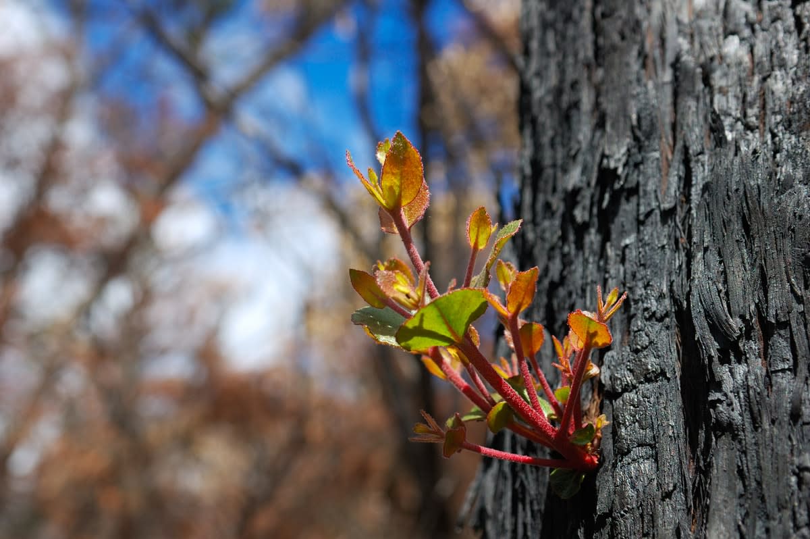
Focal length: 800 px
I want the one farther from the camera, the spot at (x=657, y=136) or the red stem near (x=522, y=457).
The spot at (x=657, y=136).
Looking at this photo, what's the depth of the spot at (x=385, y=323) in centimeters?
25.1cm.
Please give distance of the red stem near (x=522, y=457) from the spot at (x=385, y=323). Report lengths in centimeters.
6.3cm.
